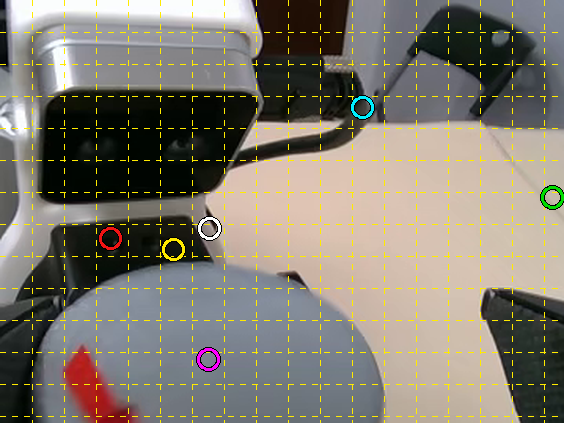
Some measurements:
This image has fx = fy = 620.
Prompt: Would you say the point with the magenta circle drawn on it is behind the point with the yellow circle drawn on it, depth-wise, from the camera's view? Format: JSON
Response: {"value": false}

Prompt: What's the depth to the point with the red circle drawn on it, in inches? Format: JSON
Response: {"value_in": 5.5}

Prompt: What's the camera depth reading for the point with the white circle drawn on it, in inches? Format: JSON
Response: {"value_in": 6.0}

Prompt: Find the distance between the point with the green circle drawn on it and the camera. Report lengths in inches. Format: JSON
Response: {"value_in": 22.1}

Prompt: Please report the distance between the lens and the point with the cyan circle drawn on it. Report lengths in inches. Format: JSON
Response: {"value_in": 6.1}

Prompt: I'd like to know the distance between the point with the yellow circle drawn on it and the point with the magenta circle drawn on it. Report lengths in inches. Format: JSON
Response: {"value_in": 2.5}

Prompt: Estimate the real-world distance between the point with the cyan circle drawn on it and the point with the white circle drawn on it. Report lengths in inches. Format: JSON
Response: {"value_in": 1.9}

